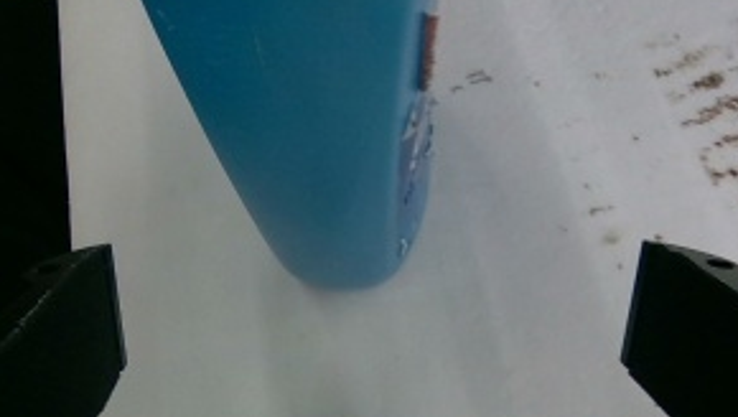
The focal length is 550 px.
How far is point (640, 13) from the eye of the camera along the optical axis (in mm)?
224

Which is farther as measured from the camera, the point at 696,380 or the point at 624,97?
the point at 624,97

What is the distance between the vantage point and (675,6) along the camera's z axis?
225mm

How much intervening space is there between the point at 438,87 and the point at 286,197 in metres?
0.119

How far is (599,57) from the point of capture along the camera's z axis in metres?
0.217

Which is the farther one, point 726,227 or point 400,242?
point 726,227

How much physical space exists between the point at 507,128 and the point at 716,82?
75 mm

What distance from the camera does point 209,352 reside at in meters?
0.177

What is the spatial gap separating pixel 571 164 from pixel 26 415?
7.14 inches

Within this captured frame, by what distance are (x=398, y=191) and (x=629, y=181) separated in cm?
10.9

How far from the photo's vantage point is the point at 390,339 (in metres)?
0.178

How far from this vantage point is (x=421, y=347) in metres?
0.177

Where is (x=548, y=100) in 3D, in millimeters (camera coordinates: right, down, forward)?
(65, -39, 210)

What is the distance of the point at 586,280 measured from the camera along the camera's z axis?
18.5cm

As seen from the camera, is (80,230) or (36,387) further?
(80,230)

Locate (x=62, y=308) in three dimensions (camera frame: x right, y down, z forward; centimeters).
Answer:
(-4.4, 1.5, 7.5)

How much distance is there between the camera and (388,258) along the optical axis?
160mm

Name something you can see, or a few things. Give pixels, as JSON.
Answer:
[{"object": "bottle", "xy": [309, 90]}]
